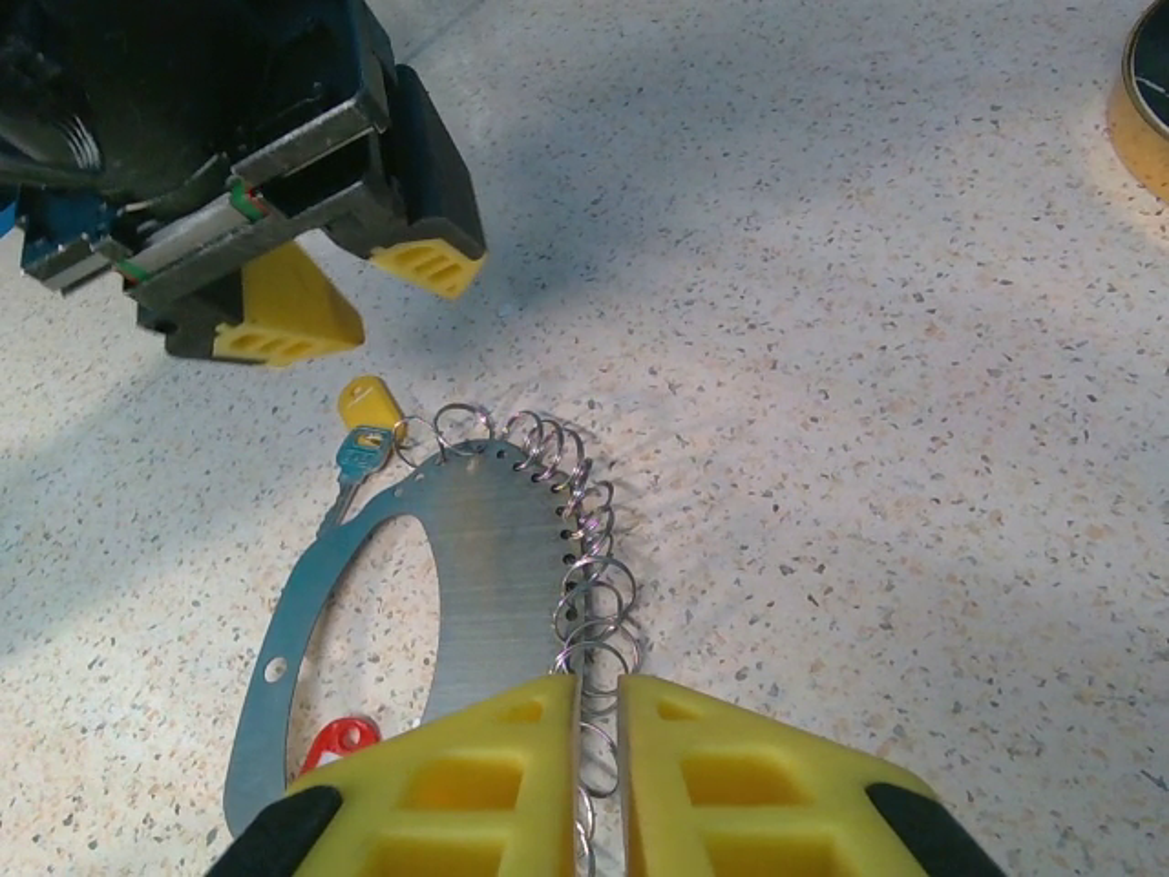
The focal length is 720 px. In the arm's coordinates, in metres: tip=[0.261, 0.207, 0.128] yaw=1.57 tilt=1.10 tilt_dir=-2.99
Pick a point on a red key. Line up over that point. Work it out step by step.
Red key: at (338, 740)
Going straight down, the gripper lands at: (727, 828)
Error right in the image ≈ -0.119 m
Error up in the image ≈ 0.030 m
Image right, in the arm's axes = (cos(yaw), sin(yaw)) = (cos(1.57), sin(1.57)) = (0.001, 1.000)
Image up, in the arm's axes = (-sin(yaw), cos(yaw)) = (-1.000, 0.001)
Move = error right × image right + error up × image up = -0.119 × (0.001, 1.000) + 0.030 × (-1.000, 0.001) = (-0.030, -0.119) m
Target = tip + move = (0.261, 0.207) + (-0.030, -0.119) = (0.231, 0.088) m
Length of the move = √((-0.030)² + (-0.119)²) = 0.123 m
Lined up before the move (within 0.02 m)? 0.123 ≥ 0.02, so no
